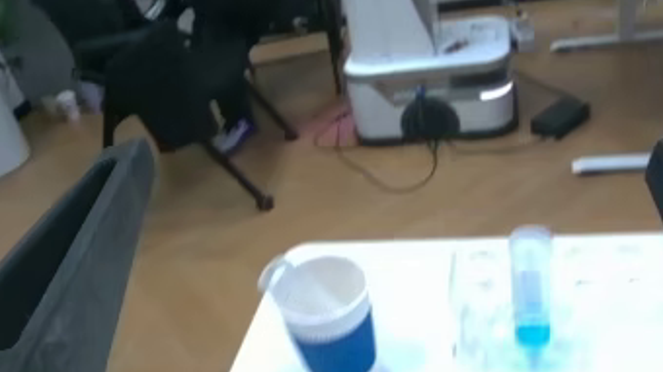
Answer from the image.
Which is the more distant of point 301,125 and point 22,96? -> That's point 22,96.
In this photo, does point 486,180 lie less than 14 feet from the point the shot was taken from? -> Yep.
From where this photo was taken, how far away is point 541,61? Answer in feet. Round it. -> Approximately 8 feet.
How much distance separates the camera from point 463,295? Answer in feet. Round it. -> Estimated at 2 feet.
